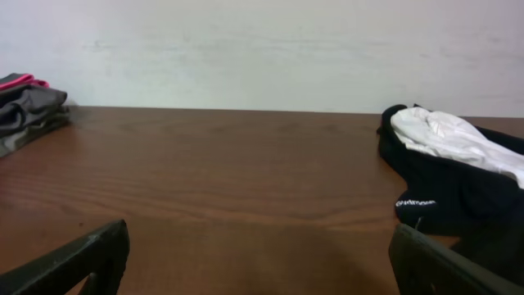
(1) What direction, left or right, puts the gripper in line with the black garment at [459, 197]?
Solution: The black garment at [459, 197]? right.
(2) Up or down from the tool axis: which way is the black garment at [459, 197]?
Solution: You'd move down.
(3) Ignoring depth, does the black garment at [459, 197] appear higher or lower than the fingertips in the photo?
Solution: The black garment at [459, 197] is higher in the photo.
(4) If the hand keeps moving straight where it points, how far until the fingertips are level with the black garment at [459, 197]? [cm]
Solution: 20.0 cm ahead.
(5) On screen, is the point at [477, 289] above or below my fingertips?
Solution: In the image, the point at [477, 289] is below the fingertips.
